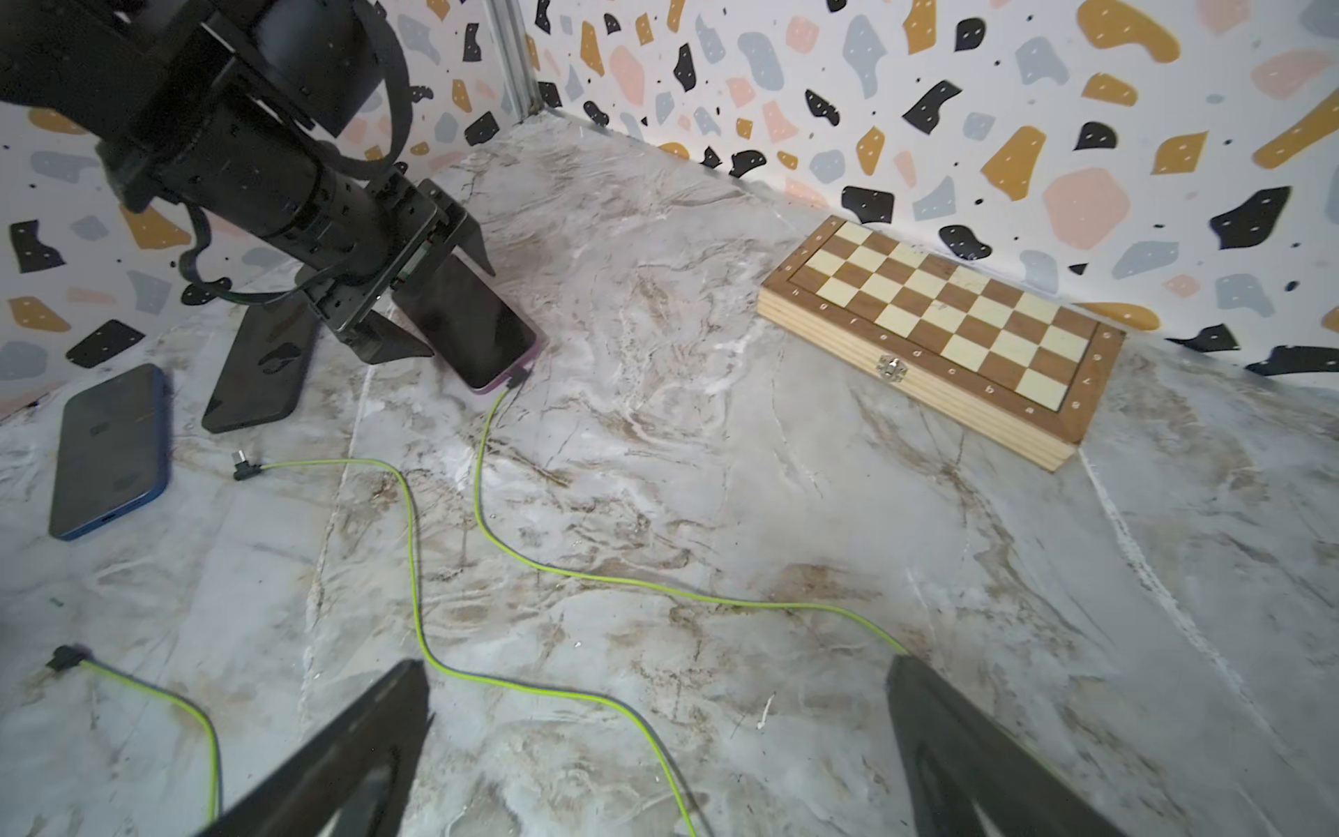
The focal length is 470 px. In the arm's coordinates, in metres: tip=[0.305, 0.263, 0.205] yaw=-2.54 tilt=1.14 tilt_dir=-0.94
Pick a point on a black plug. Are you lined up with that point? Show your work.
Black plug: at (517, 377)
Where the gripper would land if lowered vertically: (684, 765)
Gap right in the picture ≈ -0.133 m
Gap up in the picture ≈ 0.246 m
Picture right, in the arm's axes = (cos(yaw), sin(yaw)) = (cos(-2.54), sin(-2.54)) = (-0.824, -0.566)
Picture up, in the arm's axes = (-sin(yaw), cos(yaw)) = (0.566, -0.824)
Move = gap right * picture right + gap up * picture up = -0.133 * (-0.824, -0.566) + 0.246 * (0.566, -0.824) = (0.249, -0.127) m
New position = tip + move = (0.305, 0.263) + (0.249, -0.127) = (0.554, 0.136) m
Distance to move = sqrt(0.249^2 + (-0.127)^2) = 0.280 m
Lined up (within 0.02 m)? 0.280 >= 0.02, so no
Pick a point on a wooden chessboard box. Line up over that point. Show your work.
Wooden chessboard box: at (934, 333)
Where the gripper would land if lowered vertically: (684, 765)
Gap right in the picture ≈ 0.195 m
Gap up in the picture ≈ 0.248 m
Picture right, in the arm's axes = (cos(yaw), sin(yaw)) = (cos(-2.54), sin(-2.54)) = (-0.824, -0.566)
Picture up, in the arm's axes = (-sin(yaw), cos(yaw)) = (0.566, -0.824)
Move = gap right * picture right + gap up * picture up = 0.195 * (-0.824, -0.566) + 0.248 * (0.566, -0.824) = (-0.020, -0.315) m
New position = tip + move = (0.305, 0.263) + (-0.020, -0.315) = (0.285, -0.052) m
Distance to move = sqrt((-0.020)^2 + (-0.315)^2) = 0.316 m
Lined up already (within 0.02 m)? 0.316 >= 0.02, so no
